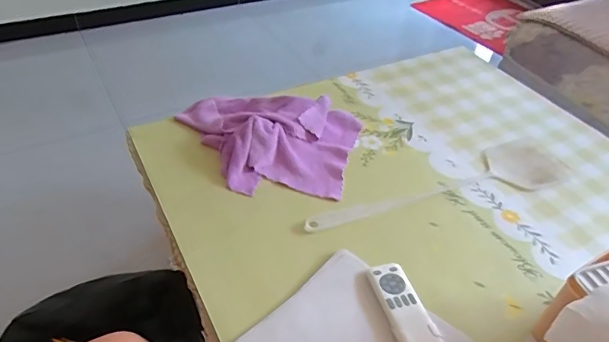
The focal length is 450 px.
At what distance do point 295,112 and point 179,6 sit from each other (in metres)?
1.621

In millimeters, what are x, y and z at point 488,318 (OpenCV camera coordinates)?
(221, 177, 545)

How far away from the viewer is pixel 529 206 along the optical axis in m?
0.692

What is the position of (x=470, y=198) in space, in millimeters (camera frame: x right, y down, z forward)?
(253, 43, 700)

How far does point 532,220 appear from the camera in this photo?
671 mm

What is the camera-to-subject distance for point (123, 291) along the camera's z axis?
0.854 metres

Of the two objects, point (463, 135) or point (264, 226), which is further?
point (463, 135)

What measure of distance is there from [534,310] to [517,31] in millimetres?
1152

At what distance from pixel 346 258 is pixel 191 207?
228 mm

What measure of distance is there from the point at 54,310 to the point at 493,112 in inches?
36.00

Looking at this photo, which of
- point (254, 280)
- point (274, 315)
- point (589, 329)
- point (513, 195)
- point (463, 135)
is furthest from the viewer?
point (463, 135)

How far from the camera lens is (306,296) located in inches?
20.89

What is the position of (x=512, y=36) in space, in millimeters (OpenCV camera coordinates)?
(654, -421, 1462)

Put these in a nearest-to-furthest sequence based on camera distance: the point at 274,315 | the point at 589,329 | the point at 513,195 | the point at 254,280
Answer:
the point at 589,329 → the point at 274,315 → the point at 254,280 → the point at 513,195

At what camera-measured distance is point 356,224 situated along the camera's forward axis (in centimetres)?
64.4

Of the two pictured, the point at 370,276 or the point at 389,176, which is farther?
the point at 389,176

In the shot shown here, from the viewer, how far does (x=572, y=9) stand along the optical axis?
154.3 centimetres

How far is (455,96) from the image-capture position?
91.1 centimetres

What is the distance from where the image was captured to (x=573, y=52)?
51.63 inches

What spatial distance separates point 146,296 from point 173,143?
336 millimetres

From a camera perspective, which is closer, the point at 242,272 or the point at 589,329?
the point at 589,329

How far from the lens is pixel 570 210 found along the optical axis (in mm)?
687

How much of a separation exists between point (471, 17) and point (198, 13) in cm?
148.0
